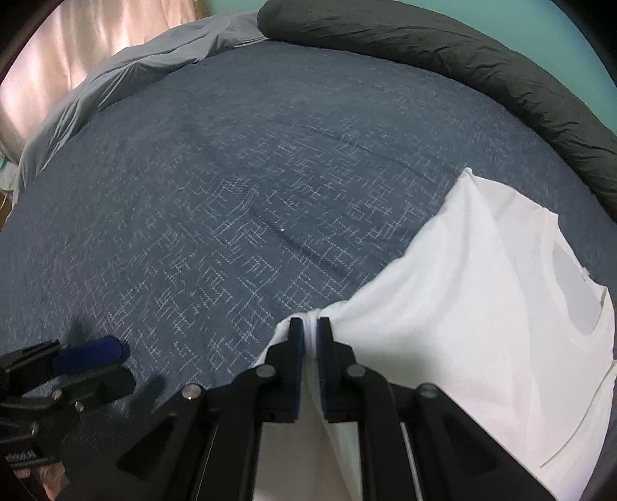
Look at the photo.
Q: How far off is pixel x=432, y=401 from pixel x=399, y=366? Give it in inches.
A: Approx. 2.3 inches
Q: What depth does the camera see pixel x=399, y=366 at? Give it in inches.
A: Approx. 4.6 inches
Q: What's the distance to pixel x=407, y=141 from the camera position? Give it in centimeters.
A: Approx. 21.9 centimeters
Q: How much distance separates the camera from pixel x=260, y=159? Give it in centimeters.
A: Approx. 21.1 centimeters
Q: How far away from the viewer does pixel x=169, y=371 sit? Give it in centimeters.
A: Approx. 12.8 centimeters
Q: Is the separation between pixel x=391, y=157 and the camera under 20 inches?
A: Yes
